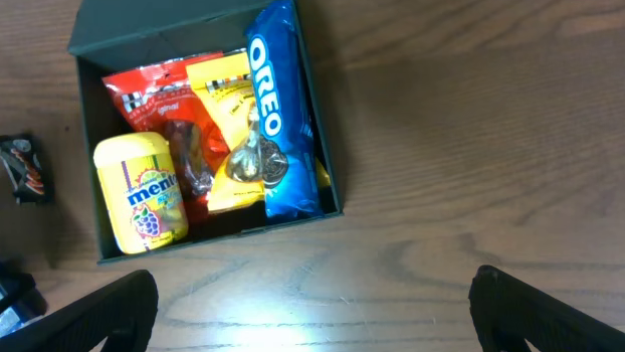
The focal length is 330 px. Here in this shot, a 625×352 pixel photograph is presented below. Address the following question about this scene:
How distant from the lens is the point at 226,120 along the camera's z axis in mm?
296

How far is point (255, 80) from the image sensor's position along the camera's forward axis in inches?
10.21

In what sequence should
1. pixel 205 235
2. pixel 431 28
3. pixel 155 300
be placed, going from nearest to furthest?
pixel 155 300 < pixel 205 235 < pixel 431 28

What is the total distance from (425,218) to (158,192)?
239mm

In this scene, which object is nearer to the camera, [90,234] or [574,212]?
[574,212]

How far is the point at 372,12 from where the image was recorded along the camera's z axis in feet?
1.11

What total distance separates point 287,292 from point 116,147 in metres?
0.20

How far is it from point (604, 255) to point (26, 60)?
2.067 ft

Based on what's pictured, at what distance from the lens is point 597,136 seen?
309 mm

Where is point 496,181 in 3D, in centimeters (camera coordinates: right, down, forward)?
(17.7, 0.5, 31.3)

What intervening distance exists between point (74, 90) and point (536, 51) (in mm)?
488

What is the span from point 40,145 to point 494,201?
47.8cm

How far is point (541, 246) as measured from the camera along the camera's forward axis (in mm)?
304

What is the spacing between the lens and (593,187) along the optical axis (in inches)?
12.01

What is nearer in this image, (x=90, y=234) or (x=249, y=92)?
(x=249, y=92)

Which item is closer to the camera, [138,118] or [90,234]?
[138,118]

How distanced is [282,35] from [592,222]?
32.6cm

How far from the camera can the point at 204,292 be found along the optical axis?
0.33 metres

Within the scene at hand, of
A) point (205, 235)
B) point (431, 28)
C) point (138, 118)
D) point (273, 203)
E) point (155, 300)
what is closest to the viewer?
point (155, 300)

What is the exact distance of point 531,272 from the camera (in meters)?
0.30

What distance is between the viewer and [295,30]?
0.854ft

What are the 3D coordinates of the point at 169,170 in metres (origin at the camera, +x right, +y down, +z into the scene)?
(-0.117, -0.005, 0.264)

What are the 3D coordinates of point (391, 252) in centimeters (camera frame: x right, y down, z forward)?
(7.6, 7.4, 31.5)
